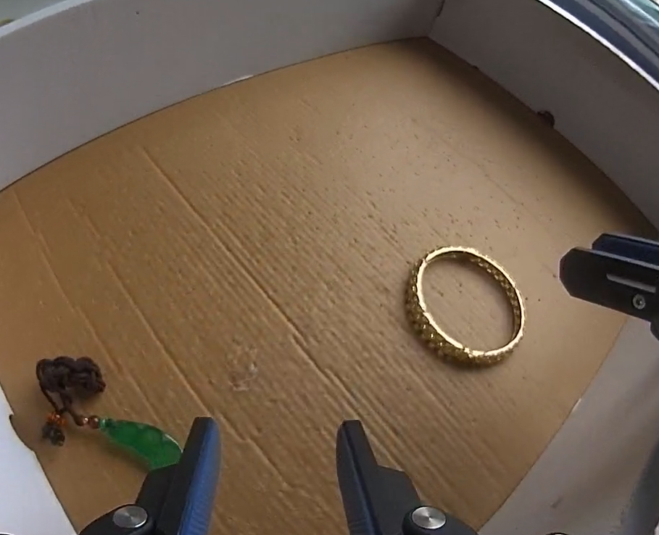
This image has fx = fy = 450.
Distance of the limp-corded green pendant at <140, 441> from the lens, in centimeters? 15.1 centimeters
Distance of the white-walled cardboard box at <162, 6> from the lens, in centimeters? 20.5 centimeters
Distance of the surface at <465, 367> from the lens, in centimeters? 19.9 centimeters
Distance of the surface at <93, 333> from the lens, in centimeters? 17.4 centimeters
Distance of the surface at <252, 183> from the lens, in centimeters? 23.8 centimeters
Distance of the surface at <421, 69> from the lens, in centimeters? 35.2 centimeters
